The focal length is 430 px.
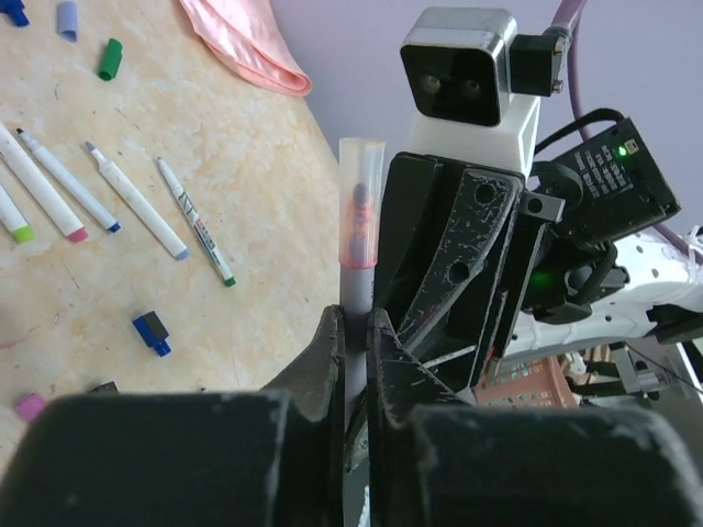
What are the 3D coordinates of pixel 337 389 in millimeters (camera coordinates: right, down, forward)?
(-4, 25, 86)

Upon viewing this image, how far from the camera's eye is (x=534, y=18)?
1.987 ft

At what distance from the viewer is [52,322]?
262mm

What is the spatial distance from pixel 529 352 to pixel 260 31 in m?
0.574

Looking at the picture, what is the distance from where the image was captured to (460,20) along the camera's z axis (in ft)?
0.539

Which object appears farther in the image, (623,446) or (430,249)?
(430,249)

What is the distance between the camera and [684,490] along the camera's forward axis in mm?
30

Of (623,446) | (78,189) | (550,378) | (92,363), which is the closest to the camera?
(623,446)

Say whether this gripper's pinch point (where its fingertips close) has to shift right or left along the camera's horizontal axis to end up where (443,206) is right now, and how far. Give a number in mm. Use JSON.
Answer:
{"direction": "right", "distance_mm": 36}

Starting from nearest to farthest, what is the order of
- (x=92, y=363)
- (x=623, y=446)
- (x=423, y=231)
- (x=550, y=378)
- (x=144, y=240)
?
(x=623, y=446) → (x=423, y=231) → (x=92, y=363) → (x=144, y=240) → (x=550, y=378)

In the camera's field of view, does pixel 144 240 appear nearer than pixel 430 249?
No

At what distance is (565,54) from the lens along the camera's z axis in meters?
0.166

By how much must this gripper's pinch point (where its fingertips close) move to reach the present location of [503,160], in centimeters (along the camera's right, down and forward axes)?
(6.3, -6.4, 3.7)

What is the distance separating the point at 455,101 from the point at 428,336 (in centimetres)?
10.1

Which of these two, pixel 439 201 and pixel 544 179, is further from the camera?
pixel 544 179

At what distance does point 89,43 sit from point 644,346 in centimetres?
102.1

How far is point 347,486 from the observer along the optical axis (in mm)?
445

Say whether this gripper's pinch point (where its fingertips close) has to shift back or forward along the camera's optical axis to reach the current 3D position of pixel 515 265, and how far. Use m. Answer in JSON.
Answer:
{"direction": "forward", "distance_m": 0.043}

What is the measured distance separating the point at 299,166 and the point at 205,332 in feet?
1.025

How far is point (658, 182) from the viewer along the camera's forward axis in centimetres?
20.7

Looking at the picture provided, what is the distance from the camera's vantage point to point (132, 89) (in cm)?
38.0

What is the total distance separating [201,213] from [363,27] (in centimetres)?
45.5

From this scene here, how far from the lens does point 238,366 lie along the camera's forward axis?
0.385m

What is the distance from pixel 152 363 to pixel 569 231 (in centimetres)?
29.2

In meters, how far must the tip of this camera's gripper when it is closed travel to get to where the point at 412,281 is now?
0.040

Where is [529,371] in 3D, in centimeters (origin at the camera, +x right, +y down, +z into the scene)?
(33.7, 21.0, 83.4)

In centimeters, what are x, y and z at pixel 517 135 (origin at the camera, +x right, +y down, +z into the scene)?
(6.8, -5.5, 18.1)
